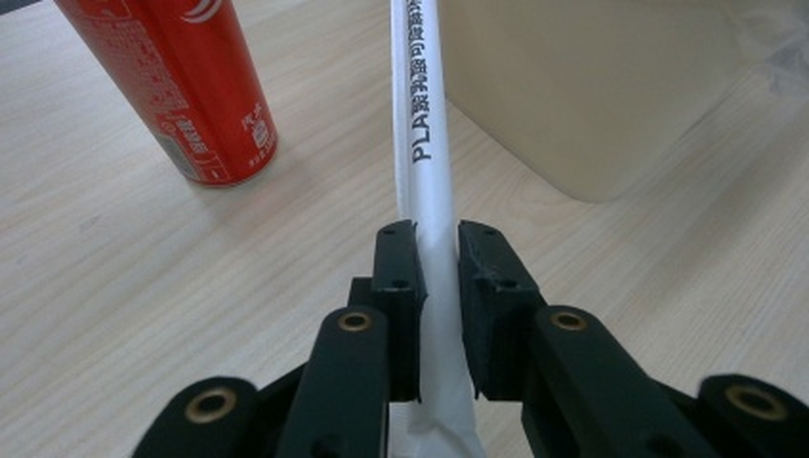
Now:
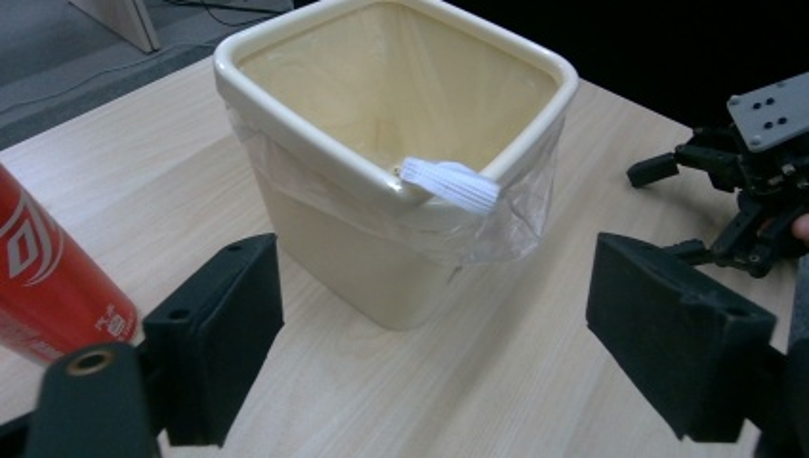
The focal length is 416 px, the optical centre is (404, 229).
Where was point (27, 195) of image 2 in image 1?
out of view
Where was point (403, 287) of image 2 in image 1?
[645, 115]
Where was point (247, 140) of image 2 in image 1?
out of view
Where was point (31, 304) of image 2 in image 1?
[186, 54]
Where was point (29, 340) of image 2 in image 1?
[177, 115]
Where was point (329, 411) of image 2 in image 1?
hidden
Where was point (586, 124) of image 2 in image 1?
out of view
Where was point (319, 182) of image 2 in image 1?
out of view
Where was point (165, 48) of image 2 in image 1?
out of view
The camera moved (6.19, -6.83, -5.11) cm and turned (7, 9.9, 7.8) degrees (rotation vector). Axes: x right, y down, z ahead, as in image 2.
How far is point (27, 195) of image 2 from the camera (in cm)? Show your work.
In image 1: out of view, so can't triangulate
Depth: about 18.4 cm
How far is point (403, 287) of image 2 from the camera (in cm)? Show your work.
In image 1: (645, 115)
Lens distortion: small
Corrected for the turn = (645, 115) rotated by (-7, -9.9, -7.8) degrees = (540, 151)
Parallax in x = 540 - 403 = 137 px
Pixels from centre = 540 - 404 = 136 px
Depth = (focal length * move right - pixels from centre * move ahead) / parallax = (416 * 6.19 - 136 * (-5.11)) / 137 = (2575.04 - (-694.96)) / 137 = 3270 / 137 = 23.9 cm
